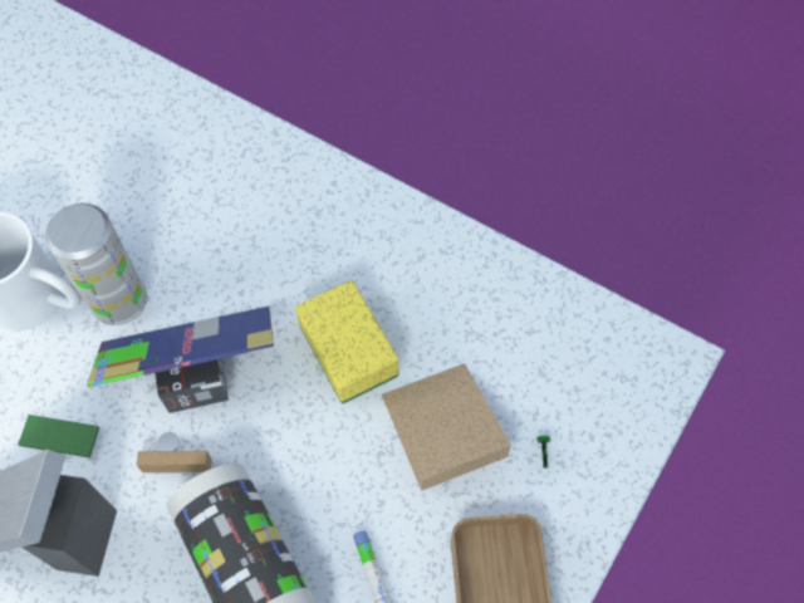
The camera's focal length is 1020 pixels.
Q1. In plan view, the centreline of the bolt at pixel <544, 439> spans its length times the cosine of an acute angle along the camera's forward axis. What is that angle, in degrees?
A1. 1

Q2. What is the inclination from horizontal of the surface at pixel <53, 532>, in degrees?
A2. 0

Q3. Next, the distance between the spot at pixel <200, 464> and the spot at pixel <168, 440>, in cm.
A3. 4.9

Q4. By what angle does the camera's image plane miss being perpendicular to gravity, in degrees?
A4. 26

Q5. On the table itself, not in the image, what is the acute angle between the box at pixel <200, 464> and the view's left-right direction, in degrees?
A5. 0

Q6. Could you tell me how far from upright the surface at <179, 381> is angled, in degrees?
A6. 90

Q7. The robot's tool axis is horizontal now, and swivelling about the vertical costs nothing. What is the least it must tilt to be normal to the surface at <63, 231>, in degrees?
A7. 90

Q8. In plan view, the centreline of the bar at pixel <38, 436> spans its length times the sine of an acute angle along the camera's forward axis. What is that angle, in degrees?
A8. 10

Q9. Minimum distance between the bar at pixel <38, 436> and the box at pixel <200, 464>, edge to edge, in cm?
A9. 4.6

